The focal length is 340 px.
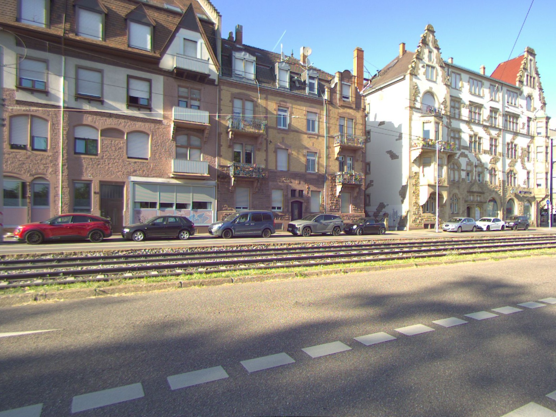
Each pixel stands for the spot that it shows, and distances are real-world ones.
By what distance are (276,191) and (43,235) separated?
1651 cm

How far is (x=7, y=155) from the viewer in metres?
21.0

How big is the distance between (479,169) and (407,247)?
3307 centimetres

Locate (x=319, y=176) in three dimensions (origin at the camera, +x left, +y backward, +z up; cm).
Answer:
(-376, -3092, 278)

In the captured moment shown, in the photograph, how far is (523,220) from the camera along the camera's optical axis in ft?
128

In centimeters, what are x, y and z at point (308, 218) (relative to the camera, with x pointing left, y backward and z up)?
(-223, -2496, -66)

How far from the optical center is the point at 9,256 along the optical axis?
11.6 metres

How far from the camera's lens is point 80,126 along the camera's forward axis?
22.8m

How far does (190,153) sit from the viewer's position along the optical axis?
25978mm

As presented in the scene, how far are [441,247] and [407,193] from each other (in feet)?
70.6

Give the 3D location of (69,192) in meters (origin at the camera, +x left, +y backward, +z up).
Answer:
(13.16, -22.40, 0.95)

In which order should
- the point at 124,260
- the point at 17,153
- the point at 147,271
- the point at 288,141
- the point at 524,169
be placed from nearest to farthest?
the point at 147,271, the point at 124,260, the point at 17,153, the point at 288,141, the point at 524,169

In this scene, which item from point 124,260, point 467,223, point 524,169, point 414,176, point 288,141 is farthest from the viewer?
point 524,169

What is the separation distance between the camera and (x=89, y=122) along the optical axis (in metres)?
22.9

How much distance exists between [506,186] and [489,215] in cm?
1216

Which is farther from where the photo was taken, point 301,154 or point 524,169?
point 524,169

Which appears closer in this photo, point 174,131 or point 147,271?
point 147,271

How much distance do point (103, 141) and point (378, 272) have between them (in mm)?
21445

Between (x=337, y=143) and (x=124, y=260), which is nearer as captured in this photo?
(x=124, y=260)

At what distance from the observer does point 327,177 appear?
31.1m

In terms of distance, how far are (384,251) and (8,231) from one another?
839 inches

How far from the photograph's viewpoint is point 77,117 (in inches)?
889

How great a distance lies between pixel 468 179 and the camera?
41.3m
